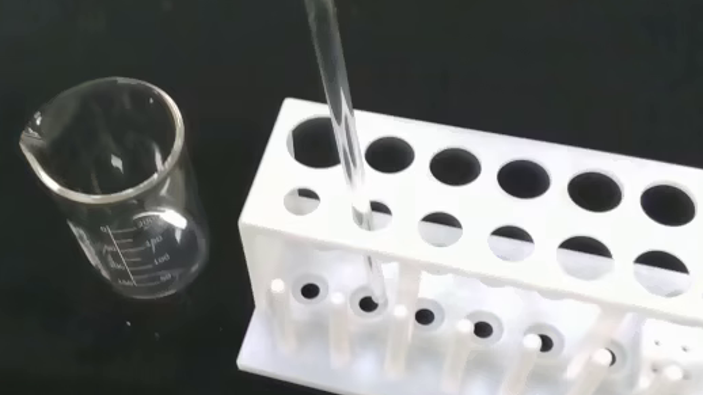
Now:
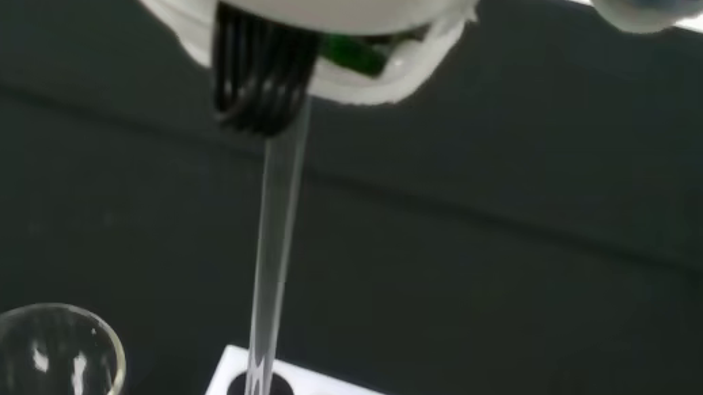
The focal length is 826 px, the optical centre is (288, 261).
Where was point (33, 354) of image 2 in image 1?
[100, 131]
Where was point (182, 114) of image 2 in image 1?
out of view
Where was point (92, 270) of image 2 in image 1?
[157, 55]
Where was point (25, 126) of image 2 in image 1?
out of view
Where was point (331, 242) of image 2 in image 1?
out of view
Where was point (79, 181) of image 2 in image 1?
out of view
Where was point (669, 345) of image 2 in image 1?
out of view
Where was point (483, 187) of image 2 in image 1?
out of view
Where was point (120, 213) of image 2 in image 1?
out of view
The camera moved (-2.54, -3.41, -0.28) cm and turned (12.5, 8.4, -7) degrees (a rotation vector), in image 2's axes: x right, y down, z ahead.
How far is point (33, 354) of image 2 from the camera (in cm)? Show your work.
In image 1: (100, 131)
Lens distortion: small
Without the rotation = (100, 131) rotated by (-12.5, -8.4, 7) degrees = (-22, 280)
Parallax in y = 280 − 354 = -74 px
Pixels from centre = 280 − 261 = 19 px
Depth = (focal length × move down − pixels from centre × move ahead) ÷ parallax = (826 × (-3.41) − 19 × (-0.28)) ÷ (-74) = (-2816.66 − (-5.32)) ÷ (-74) = -2811.34 ÷ (-74) = 38.0 cm
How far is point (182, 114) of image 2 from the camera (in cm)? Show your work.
In image 1: out of view, so can't triangulate
Estimated depth ≈ 63.0 cm
